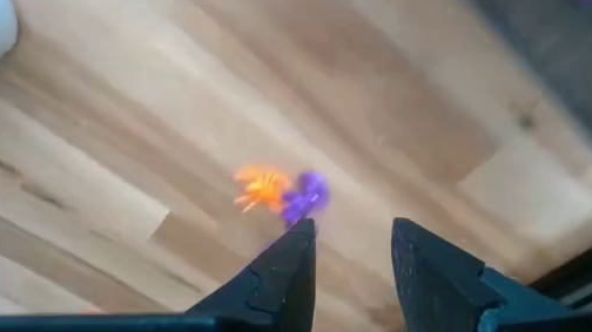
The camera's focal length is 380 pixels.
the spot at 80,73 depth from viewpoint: 21 cm.
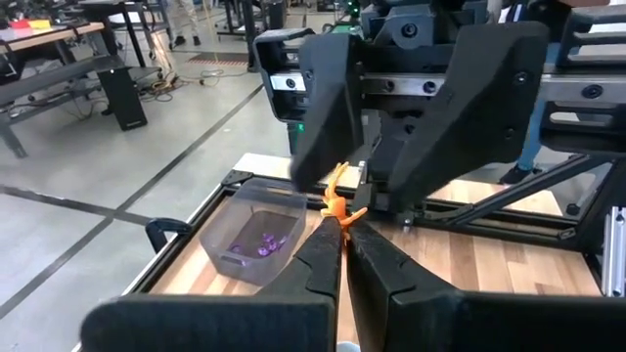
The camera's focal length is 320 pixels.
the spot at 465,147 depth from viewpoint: 13 cm.
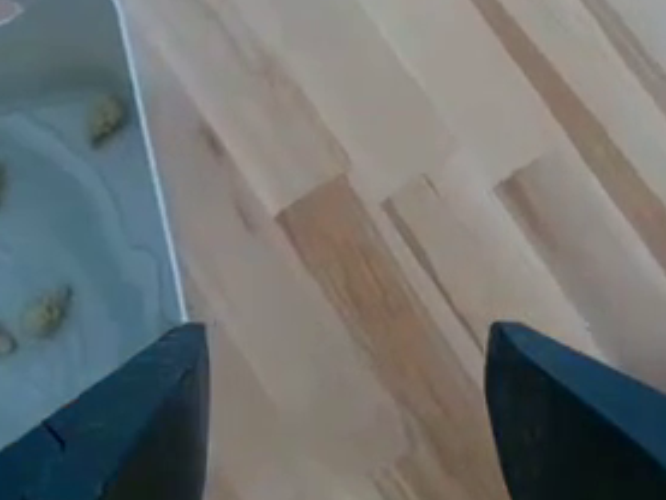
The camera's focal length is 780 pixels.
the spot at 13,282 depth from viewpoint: 34 cm.
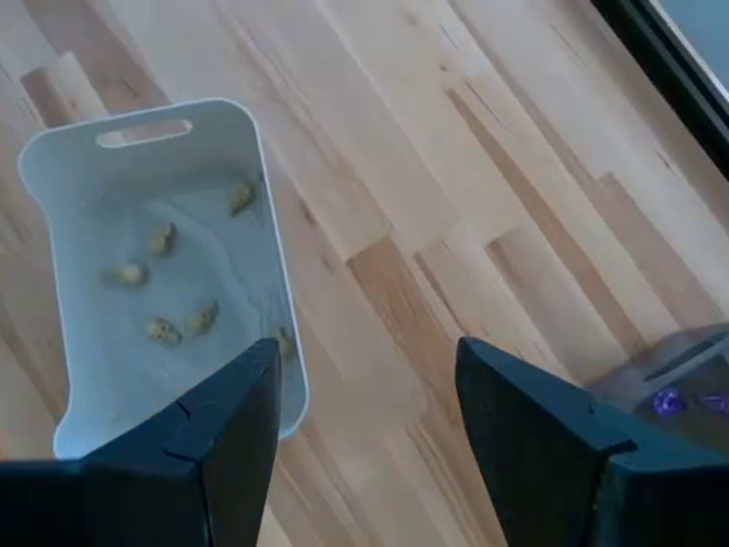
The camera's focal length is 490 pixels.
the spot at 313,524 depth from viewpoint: 33 cm.
